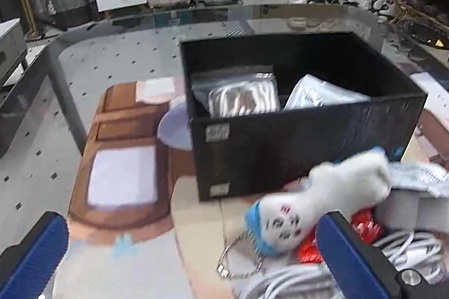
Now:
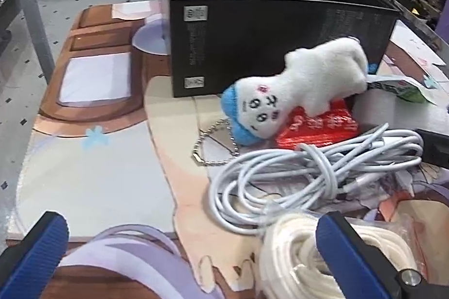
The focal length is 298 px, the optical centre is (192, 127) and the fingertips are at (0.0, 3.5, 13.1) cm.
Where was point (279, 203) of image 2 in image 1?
out of view
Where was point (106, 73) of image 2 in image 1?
[132, 172]
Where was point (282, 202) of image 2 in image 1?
out of view
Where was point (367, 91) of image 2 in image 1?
[390, 195]
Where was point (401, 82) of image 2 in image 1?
[424, 185]
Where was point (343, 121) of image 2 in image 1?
[366, 228]
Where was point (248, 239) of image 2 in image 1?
out of view
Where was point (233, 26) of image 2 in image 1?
[255, 137]
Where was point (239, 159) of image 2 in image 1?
[264, 278]
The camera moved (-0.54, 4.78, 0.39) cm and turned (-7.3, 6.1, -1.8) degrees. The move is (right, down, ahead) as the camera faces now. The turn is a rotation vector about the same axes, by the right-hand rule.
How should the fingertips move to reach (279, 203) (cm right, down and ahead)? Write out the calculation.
Match in image 1: out of view, so can't triangulate
Depth by eye: about 14.2 cm
Right of the camera: about 4.4 cm
Down from the camera: about 3.8 cm
Offset = (right, down, depth) - fingertips = (4.4, 3.8, 14.2) - (0.0, 3.5, 13.1) = (4.4, 0.3, 1.1) cm
Between the fingers? maybe
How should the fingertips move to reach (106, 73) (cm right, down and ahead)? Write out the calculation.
Match in image 1: (132, 172)
Lens distortion: small
With the camera's turn undone = (132, 172) rotated by (7.3, -6.1, 1.8) degrees = (98, 132)
Shift in y = 132 - 73 = 59 px
Pixels from centre = 132 - 127 = 5 px
Depth = (focal length * move down - pixels from centre * move ahead) / shift = (298 * 4.78 - 5 * 0.39) / 59 = (1424.44 - 1.95) / 59 = 1422.49 / 59 = 24.1 cm
Right of the camera: about -7.2 cm
Down from the camera: about -4.6 cm
Offset = (right, down, depth) - fingertips = (-7.2, -4.6, 24.1) - (0.0, 3.5, 13.1) = (-7.2, -8.1, 11.0) cm
Between the fingers? no
